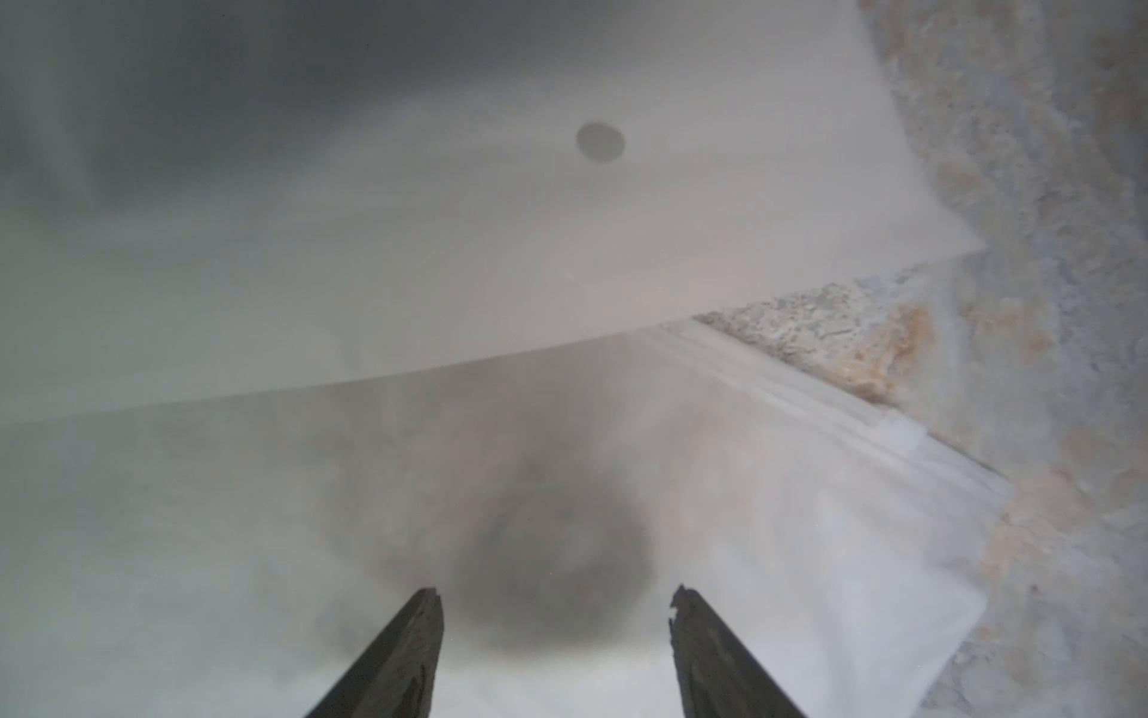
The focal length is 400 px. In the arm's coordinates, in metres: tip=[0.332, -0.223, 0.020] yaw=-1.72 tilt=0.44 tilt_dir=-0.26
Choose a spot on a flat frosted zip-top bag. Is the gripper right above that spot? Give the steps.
Flat frosted zip-top bag: at (806, 498)
Going straight down, the gripper lands at: (556, 587)
Gap right in the picture: about 0.065 m
Gap up in the picture: about 0.020 m
Picture right, in the arm's axes = (cos(yaw), sin(yaw)) = (cos(-1.72), sin(-1.72)) = (-0.149, -0.989)
Picture up, in the arm's axes = (-sin(yaw), cos(yaw)) = (0.989, -0.149)
Move = gap right * picture right + gap up * picture up = 0.065 * (-0.149, -0.989) + 0.020 * (0.989, -0.149) = (0.010, -0.067) m
Target = tip + move = (0.332, -0.223) + (0.010, -0.067) = (0.342, -0.290) m
Distance to move = sqrt(0.010^2 + (-0.067)^2) = 0.068 m
Lined up (within 0.02 m)? 0.068 >= 0.02, so no
